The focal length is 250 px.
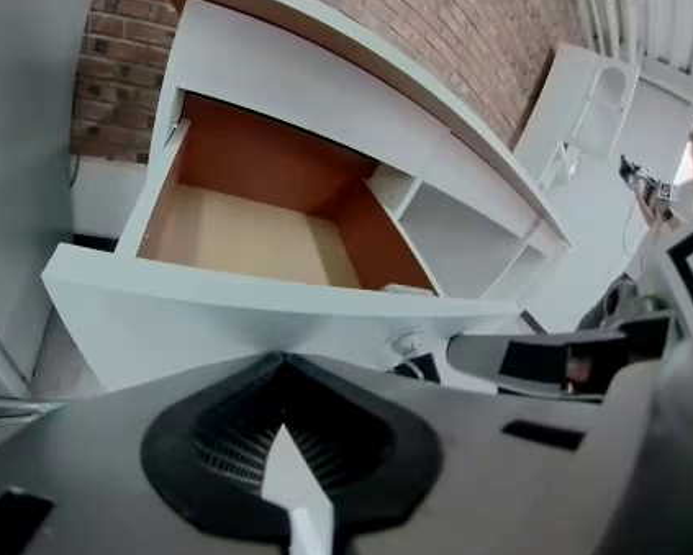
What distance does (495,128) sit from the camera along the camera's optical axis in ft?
4.271

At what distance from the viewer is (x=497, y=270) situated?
0.715 meters

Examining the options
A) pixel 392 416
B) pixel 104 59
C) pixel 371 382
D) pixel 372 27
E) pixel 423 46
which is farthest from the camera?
pixel 423 46

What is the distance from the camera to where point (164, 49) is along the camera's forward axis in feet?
1.139

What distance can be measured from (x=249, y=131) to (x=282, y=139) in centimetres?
4.6

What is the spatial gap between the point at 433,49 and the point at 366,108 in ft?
3.147

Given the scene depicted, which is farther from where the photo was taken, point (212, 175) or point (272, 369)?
point (212, 175)

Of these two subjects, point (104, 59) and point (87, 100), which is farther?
point (87, 100)

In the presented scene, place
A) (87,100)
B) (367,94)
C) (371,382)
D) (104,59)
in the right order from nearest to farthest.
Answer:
1. (371,382)
2. (367,94)
3. (104,59)
4. (87,100)

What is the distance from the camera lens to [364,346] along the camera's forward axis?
0.124 metres

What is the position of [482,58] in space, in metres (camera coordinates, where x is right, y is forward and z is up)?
(0.737, 0.896, 0.995)

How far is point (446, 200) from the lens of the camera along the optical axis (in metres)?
0.852

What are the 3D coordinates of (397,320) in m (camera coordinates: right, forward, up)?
(0.023, 0.116, -0.019)

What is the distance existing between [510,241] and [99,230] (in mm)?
1270

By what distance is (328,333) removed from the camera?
101mm

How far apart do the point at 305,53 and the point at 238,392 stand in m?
0.249

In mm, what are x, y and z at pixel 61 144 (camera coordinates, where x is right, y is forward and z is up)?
(-672, 285, 296)

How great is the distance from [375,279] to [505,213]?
1.240ft

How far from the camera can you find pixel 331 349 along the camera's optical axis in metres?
0.114

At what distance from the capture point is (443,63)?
0.818 m

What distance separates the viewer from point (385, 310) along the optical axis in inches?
4.36

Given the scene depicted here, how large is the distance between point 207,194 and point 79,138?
589mm

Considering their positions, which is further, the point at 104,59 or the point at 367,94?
the point at 104,59
